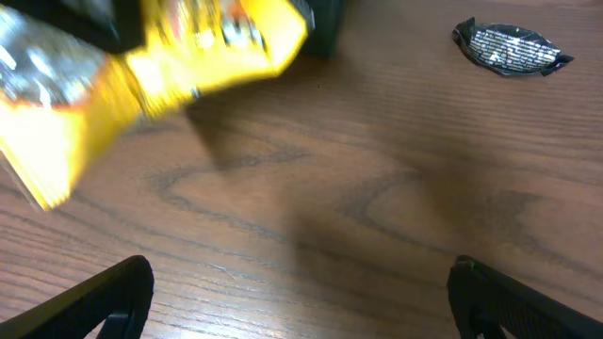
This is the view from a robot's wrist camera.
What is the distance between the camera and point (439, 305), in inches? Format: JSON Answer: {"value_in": 7.1}
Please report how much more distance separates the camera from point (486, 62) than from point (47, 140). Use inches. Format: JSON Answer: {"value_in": 4.7}
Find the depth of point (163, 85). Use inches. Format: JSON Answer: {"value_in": 5.2}
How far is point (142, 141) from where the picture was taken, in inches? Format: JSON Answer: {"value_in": 9.3}
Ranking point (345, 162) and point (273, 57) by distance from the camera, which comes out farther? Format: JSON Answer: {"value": "point (345, 162)"}
